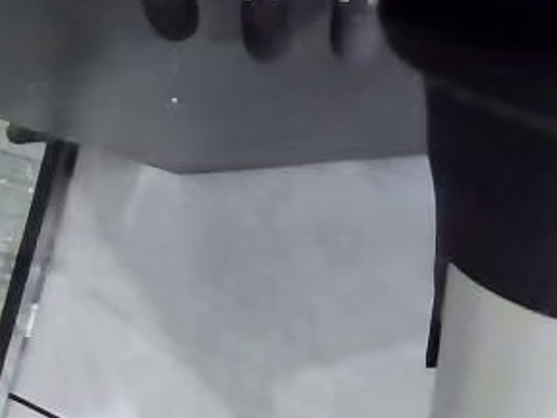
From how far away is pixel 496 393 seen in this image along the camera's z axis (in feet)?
0.37

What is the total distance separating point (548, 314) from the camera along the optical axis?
9.3 cm

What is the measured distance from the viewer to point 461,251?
0.10 metres

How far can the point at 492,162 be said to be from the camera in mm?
79

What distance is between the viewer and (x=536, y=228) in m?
0.08

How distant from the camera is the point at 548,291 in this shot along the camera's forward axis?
90mm

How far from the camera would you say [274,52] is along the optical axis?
0.17m
